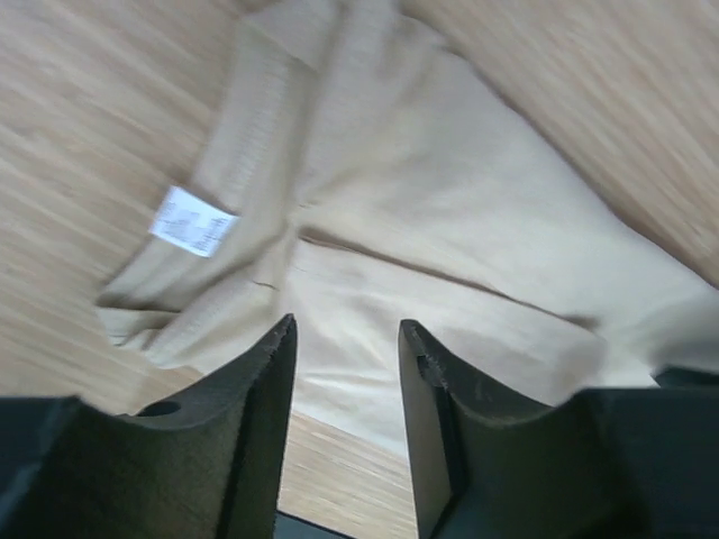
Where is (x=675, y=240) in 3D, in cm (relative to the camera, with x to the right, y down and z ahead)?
(15.9, -1.6, 22.1)

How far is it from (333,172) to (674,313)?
208 millimetres

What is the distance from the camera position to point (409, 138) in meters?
0.190

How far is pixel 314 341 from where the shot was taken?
0.254m

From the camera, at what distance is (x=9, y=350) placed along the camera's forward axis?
0.907ft

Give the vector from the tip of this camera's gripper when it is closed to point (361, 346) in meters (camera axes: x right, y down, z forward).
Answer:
(0.004, 0.026, 0.113)

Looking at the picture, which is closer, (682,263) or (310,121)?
(310,121)

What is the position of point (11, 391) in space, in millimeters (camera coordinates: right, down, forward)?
(-240, 82, 300)

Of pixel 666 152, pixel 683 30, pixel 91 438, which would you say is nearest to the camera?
pixel 91 438

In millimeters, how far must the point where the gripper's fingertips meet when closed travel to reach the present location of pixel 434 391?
66

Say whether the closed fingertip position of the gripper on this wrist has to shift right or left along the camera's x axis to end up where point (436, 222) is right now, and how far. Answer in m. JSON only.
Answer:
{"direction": "right", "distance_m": 0.039}

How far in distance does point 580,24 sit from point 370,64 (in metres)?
0.081

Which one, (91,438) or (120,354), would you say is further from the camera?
(120,354)

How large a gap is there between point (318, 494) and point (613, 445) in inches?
15.36

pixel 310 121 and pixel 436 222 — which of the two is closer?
pixel 310 121

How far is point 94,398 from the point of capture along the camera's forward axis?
0.303 meters

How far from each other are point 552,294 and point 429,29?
0.150m

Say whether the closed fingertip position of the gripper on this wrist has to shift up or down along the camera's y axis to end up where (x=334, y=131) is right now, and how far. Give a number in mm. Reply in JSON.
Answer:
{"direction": "up", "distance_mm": 78}

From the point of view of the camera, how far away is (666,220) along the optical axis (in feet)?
0.702

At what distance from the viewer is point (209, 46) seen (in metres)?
0.171

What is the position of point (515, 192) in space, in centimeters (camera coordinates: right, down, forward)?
(7.0, -3.6, 19.8)

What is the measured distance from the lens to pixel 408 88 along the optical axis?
176 mm

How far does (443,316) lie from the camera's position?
0.241 metres

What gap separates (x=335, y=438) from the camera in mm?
326

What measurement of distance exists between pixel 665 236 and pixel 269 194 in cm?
19.7

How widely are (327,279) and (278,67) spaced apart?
10.2 centimetres

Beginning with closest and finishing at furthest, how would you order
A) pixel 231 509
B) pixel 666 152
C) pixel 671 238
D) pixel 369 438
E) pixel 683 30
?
pixel 231 509 → pixel 683 30 → pixel 666 152 → pixel 671 238 → pixel 369 438
